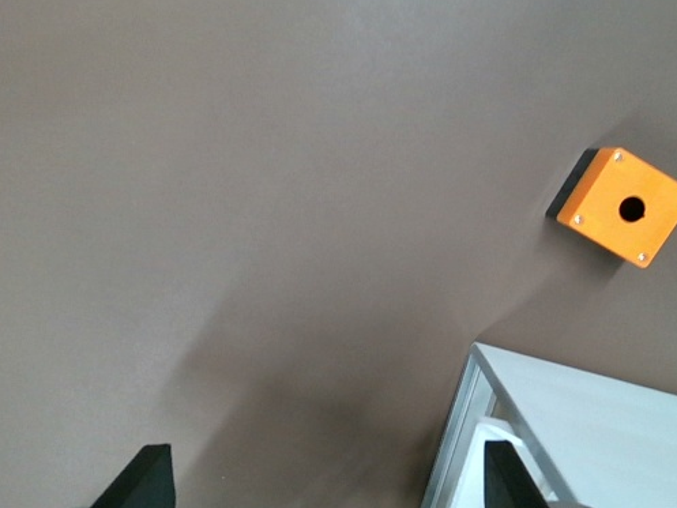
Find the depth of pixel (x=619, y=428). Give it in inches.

Relative to the camera, pixel (x=619, y=428) sits at a depth of 14.5 in.

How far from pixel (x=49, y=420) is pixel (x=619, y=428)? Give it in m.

The distance from pixel (x=619, y=428) to pixel (x=49, y=420) is 0.538 m.

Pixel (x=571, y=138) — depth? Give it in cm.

Pixel (x=571, y=138) sits 46.4 cm from the camera.

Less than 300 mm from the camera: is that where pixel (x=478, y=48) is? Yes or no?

No

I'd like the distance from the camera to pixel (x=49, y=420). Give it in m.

Pixel (x=49, y=420) has a depth from the camera of 0.555 m.

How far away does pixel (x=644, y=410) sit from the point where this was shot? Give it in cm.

Relative to the camera, pixel (x=644, y=410) sits at a depth of 42.2 cm.

